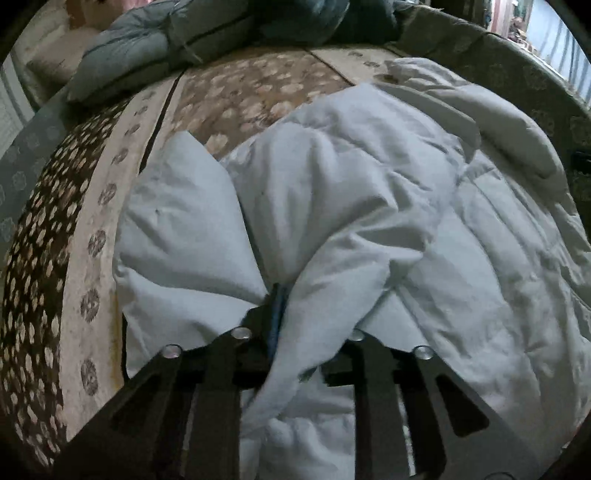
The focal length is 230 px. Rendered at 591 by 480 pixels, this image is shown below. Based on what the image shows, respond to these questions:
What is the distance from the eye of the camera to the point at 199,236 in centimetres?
13.0

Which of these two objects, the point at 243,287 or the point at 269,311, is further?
the point at 243,287

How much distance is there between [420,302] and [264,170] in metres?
0.147

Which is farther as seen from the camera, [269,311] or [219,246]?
[219,246]

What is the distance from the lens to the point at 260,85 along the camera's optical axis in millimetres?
415

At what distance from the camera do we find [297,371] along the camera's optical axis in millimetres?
72

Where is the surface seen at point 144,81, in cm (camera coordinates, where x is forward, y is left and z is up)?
(57.7, 57.2, 60.1)

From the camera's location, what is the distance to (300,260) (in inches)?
5.31

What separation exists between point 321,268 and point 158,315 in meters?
0.094

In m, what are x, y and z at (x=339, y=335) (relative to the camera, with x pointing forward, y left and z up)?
(0.082, -0.017, -0.037)

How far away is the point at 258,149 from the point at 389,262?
12.8cm

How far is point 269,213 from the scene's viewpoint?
14.7cm

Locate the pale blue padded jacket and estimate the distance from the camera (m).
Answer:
(351,192), 0.132 m

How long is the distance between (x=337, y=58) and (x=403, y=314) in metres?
0.665

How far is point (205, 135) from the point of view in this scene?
342 millimetres

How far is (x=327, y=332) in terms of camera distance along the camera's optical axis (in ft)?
0.270

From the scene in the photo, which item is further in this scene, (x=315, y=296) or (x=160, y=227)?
(x=160, y=227)

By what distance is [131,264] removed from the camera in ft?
0.407
